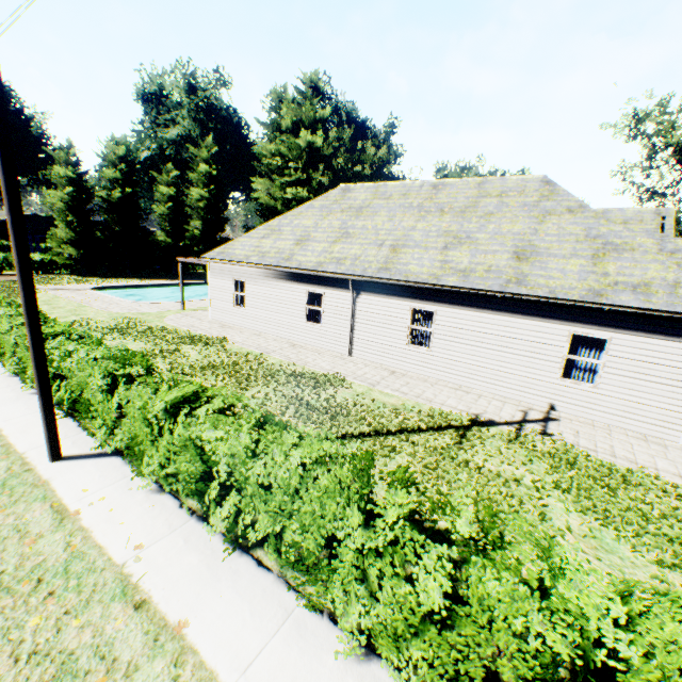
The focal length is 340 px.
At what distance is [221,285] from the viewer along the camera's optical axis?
18.6 m

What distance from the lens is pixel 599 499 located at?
6609 millimetres

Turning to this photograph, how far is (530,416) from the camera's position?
10.1 metres

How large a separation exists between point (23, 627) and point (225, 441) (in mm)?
2764

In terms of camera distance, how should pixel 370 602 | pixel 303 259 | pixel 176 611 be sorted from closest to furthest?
pixel 370 602 < pixel 176 611 < pixel 303 259

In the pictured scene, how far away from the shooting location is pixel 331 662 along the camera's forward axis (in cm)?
366

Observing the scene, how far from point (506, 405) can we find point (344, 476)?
8268 millimetres

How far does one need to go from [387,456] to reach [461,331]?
599cm

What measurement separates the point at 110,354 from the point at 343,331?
8.90 m

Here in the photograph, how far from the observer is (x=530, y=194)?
43.8 feet

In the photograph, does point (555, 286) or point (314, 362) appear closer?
point (555, 286)

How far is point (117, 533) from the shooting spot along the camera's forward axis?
5.05m

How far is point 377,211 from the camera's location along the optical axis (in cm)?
1606

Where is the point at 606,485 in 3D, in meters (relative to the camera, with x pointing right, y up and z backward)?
(5.50, -2.99, -7.05)

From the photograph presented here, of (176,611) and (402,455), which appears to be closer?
(176,611)

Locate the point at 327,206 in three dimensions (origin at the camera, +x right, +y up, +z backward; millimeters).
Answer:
(-703, 7116, -18000)

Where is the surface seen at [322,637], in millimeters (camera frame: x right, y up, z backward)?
(-212, -3379, -3883)

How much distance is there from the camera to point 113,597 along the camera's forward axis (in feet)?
13.6

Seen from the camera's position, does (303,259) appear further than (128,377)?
Yes

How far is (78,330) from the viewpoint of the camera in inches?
359

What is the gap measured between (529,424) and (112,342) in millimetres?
15624

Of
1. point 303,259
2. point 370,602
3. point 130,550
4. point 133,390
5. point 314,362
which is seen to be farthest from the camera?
point 303,259

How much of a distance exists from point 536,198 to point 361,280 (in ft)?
24.2
